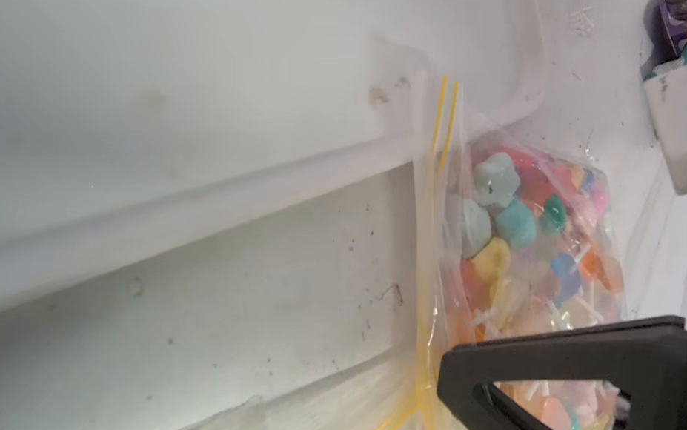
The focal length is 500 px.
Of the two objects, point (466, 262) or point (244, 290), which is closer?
point (244, 290)

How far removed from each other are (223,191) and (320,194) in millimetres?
32

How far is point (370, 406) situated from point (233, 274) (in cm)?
7.0

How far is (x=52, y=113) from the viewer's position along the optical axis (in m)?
0.12

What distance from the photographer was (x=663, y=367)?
12.0 centimetres

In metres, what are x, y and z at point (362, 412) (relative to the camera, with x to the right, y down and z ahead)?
(0.008, 0.064, 0.179)

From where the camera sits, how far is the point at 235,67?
0.15 metres

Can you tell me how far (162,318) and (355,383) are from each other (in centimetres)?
6.9

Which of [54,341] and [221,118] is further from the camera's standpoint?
[221,118]

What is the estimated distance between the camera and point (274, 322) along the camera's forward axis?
0.16 metres

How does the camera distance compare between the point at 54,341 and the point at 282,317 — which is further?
the point at 282,317

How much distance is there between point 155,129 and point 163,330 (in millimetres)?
48

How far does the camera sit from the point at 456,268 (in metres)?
0.21

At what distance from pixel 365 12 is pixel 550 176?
124 mm

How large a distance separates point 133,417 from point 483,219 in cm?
14.8

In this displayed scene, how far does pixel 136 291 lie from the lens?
137mm

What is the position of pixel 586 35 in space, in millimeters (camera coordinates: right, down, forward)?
(174, -121, 326)

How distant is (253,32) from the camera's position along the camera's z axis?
155 mm

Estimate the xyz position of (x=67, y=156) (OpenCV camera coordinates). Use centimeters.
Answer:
(-5.9, -1.3, 12.6)

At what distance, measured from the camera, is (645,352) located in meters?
0.12

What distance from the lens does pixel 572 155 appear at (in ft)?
0.99

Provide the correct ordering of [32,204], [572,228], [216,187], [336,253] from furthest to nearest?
1. [572,228]
2. [336,253]
3. [216,187]
4. [32,204]

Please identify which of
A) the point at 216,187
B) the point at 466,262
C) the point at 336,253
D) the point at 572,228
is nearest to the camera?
the point at 216,187
